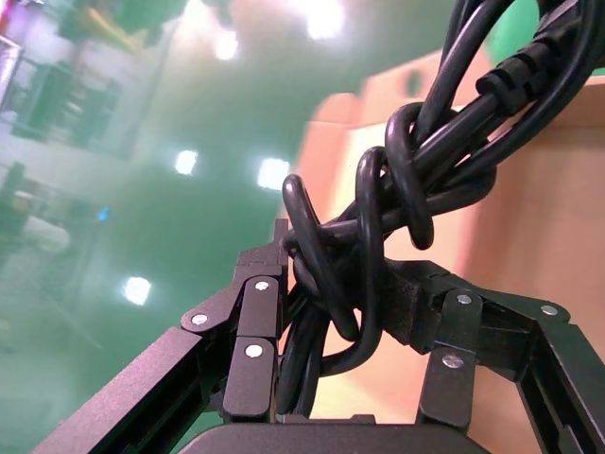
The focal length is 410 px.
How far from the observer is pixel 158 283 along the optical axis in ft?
1.841

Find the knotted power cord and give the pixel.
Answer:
(410, 161)

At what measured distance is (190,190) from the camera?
0.564 metres

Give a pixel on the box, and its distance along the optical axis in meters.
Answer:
[600,218], 0.265 meters

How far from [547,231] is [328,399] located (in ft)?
0.663

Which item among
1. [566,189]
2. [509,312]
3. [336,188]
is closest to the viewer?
[509,312]

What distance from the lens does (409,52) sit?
38.6cm

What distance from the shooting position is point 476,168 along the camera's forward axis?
13.4 centimetres

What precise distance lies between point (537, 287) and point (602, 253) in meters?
0.041

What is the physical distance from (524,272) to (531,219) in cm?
3.7

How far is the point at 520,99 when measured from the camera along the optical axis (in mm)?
128

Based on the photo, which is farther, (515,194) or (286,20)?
(286,20)

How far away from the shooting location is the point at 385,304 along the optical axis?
0.143m

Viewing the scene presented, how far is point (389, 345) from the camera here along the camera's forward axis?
30.0 cm

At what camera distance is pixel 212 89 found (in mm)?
587

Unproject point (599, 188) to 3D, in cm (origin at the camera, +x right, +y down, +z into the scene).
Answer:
(18.9, -2.4, 26.9)

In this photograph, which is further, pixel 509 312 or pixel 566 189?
pixel 566 189

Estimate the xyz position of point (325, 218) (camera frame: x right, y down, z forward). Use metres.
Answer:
(0.021, -0.008, 0.395)

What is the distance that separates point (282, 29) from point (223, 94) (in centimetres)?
11.6
